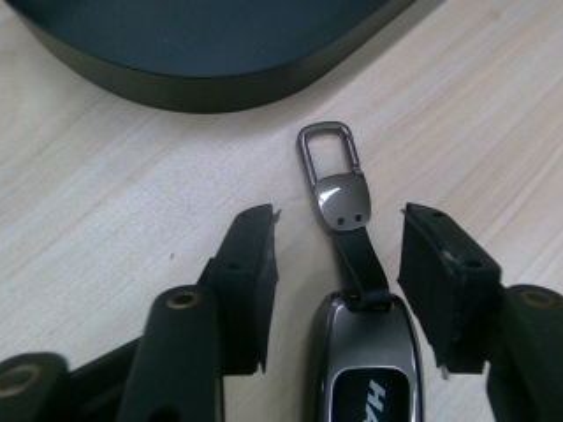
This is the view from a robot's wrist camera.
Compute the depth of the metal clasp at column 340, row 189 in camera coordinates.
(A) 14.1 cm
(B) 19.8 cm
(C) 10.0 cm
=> A
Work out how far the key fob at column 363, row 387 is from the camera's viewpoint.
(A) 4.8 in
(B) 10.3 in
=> A
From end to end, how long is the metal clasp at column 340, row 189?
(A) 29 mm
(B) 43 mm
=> B
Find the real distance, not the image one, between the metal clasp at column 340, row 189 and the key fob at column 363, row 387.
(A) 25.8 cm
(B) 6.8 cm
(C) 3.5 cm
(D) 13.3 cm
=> B
